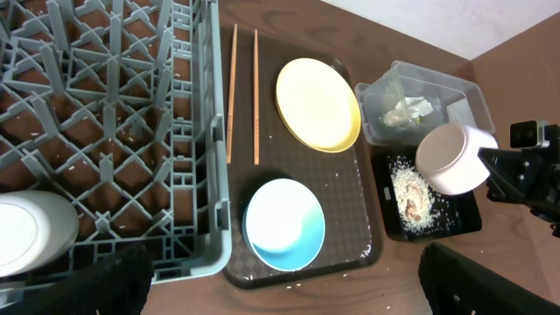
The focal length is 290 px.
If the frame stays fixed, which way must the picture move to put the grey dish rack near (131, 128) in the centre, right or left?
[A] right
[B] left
[A]

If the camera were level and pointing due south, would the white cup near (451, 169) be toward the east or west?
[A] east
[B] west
[B]

